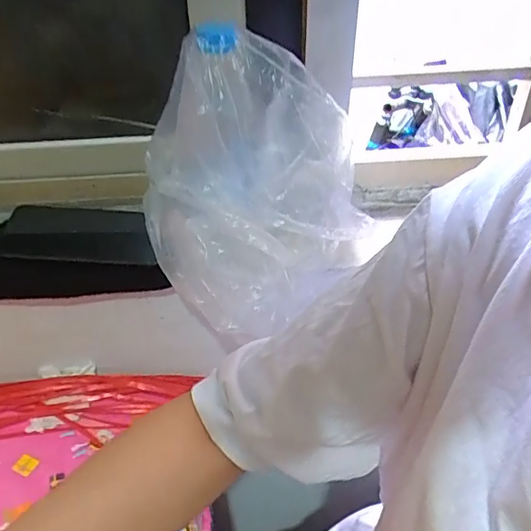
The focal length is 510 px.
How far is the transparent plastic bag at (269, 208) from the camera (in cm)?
44.5
